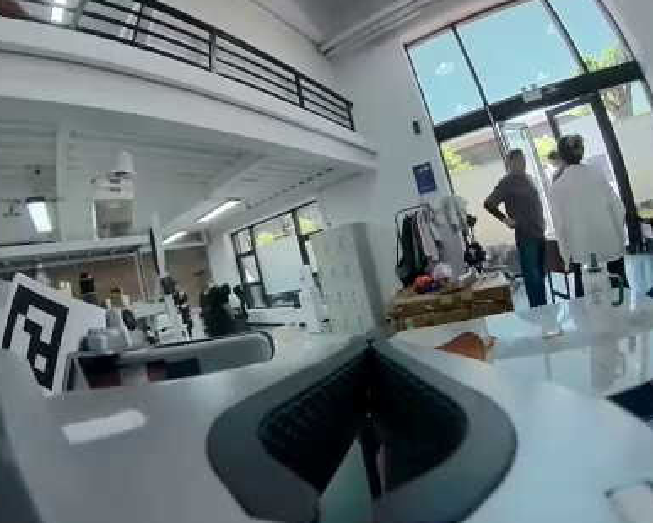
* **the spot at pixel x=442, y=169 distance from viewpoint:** 325cm
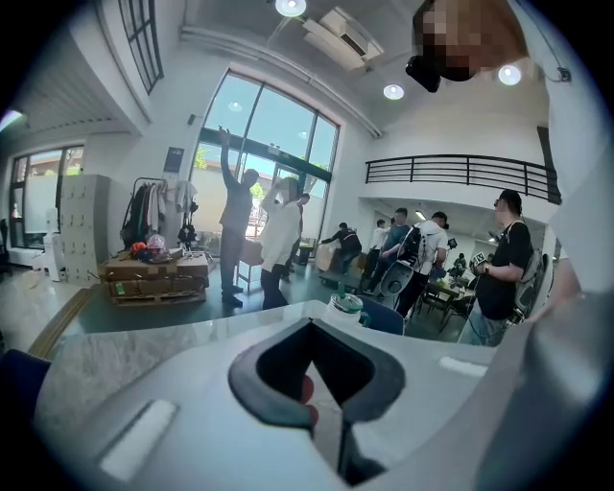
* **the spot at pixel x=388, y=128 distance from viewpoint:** 351cm
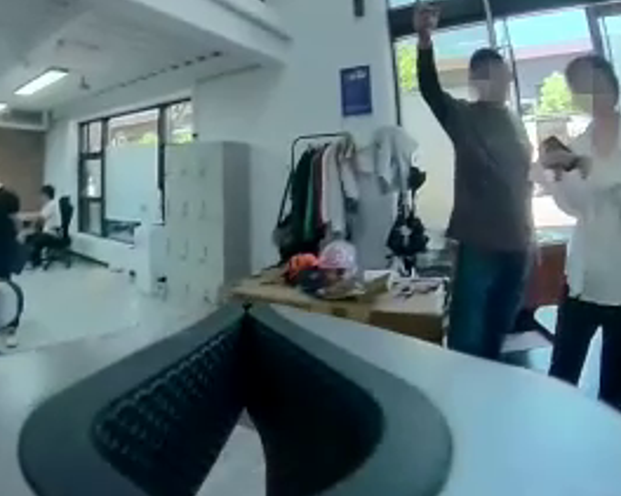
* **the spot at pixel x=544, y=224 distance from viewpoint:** 283cm
